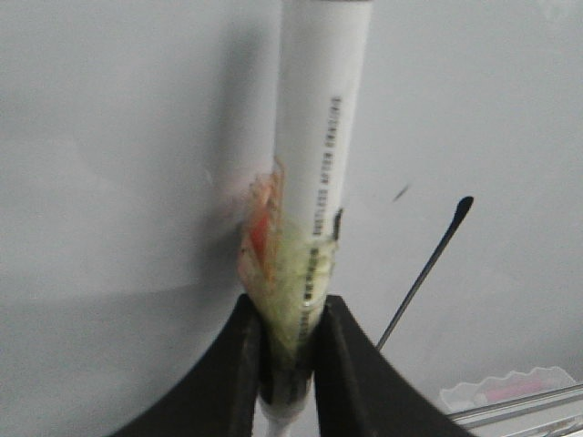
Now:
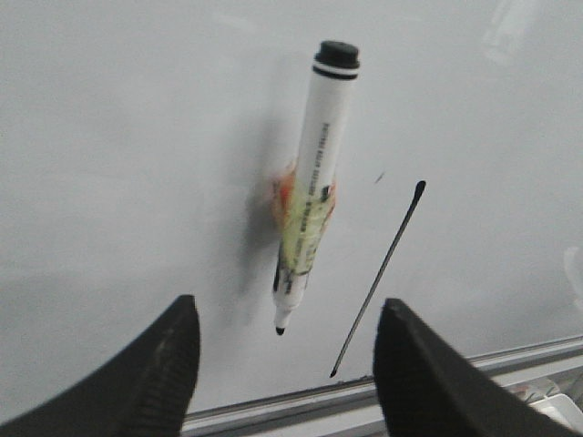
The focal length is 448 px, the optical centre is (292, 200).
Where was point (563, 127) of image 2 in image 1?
out of view
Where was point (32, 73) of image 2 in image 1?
out of view
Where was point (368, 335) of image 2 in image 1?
hidden
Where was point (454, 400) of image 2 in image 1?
on the gripper
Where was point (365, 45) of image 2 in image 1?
out of view
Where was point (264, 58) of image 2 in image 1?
out of view
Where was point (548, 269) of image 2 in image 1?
out of view
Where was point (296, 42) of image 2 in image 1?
out of view
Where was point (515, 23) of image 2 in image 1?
out of view
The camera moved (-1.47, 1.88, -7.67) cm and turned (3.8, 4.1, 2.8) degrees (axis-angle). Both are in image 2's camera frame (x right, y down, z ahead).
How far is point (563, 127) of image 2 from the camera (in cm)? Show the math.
Same point in image 1: out of view, so can't triangulate
Depth by eye ~ 25.0 cm
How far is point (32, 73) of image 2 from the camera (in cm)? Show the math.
Same point in image 1: out of view, so can't triangulate
Depth by eye ~ 13.0 cm
